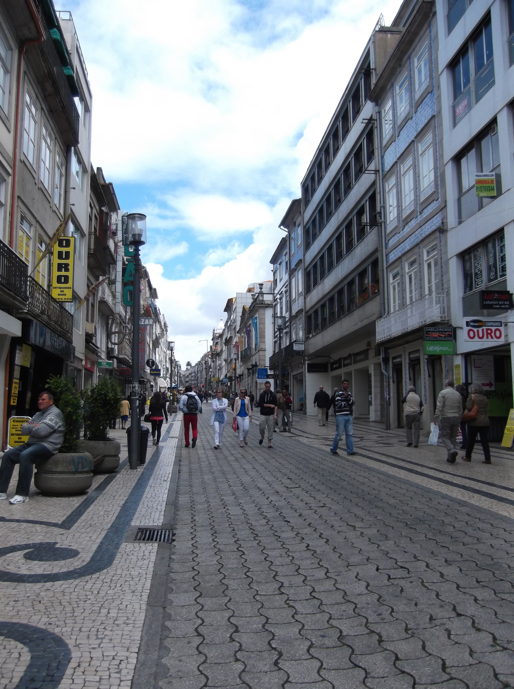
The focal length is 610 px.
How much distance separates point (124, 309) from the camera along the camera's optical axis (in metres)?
50.7

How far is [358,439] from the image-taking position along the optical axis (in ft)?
63.7

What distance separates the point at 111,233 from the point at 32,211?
1878 centimetres

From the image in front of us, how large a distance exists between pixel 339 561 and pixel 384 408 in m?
21.6

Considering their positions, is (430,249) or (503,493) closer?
(503,493)

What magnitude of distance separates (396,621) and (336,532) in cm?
258

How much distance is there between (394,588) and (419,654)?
116cm

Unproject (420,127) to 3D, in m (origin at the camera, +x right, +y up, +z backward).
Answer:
(6.00, 7.96, -22.41)

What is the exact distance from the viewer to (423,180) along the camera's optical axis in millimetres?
22328

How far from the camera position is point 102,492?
30.2 ft

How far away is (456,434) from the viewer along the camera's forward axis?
44.4 ft

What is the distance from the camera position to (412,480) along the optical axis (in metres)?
10.1

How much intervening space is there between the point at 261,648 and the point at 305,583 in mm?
1271

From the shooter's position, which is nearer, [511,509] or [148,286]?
[511,509]

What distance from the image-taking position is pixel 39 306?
1791 cm

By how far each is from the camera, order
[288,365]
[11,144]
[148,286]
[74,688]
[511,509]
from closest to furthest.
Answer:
[74,688] < [511,509] < [11,144] < [288,365] < [148,286]

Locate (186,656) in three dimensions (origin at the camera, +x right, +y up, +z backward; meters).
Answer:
(-0.40, -1.75, -3.42)

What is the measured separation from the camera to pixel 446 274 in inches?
794

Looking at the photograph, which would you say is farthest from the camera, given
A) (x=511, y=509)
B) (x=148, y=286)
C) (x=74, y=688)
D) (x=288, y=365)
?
(x=148, y=286)

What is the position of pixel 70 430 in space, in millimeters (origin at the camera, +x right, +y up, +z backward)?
(-2707, -1242, -8844)

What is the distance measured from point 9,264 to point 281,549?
1157 centimetres

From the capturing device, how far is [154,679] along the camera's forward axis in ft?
10.3

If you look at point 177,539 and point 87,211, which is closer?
point 177,539
